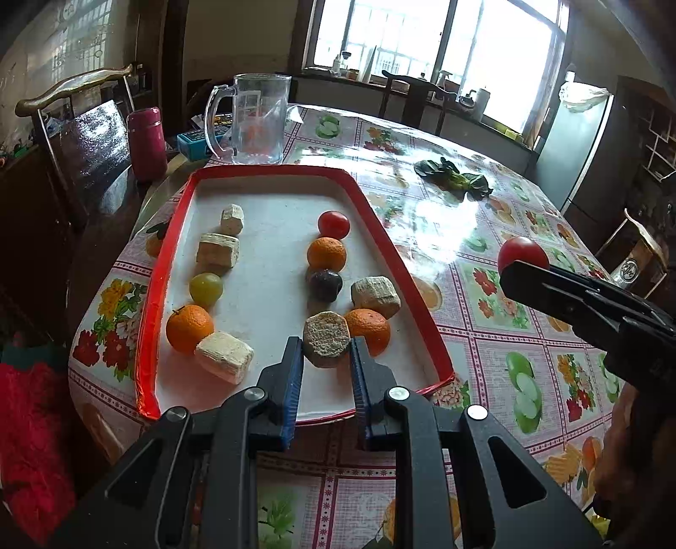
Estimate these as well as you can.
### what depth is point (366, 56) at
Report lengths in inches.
about 47.1 inches

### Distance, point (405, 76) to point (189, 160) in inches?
about 56.1 inches

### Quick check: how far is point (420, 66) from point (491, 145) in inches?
about 28.6 inches

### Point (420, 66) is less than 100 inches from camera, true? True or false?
true

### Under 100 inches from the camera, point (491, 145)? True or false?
true

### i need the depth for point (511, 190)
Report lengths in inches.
about 19.4 inches

